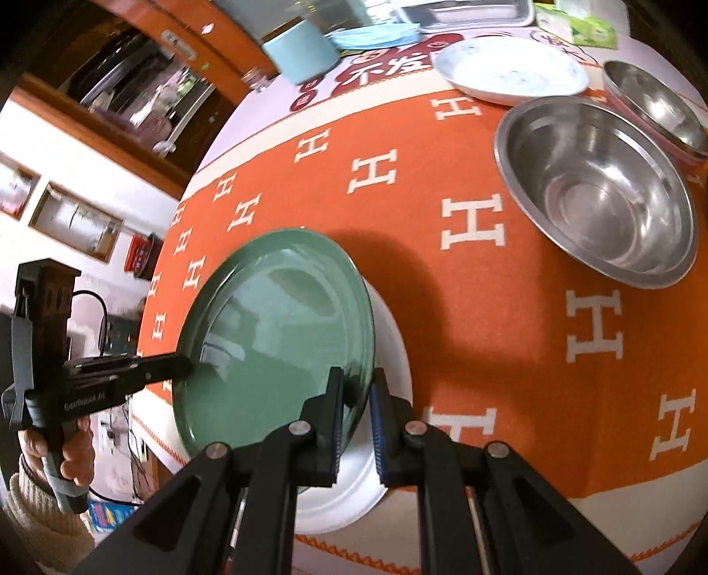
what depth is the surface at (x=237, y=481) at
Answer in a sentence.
It's about 62 millimeters away.
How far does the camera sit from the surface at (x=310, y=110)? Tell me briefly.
Maybe 327 millimeters.
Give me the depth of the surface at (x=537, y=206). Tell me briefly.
Roughly 136 millimeters.
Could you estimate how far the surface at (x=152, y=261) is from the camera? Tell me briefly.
Roughly 1046 millimeters.
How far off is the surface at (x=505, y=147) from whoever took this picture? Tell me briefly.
Maybe 124 millimeters.
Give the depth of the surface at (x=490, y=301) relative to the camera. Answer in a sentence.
It's about 154 millimeters away.
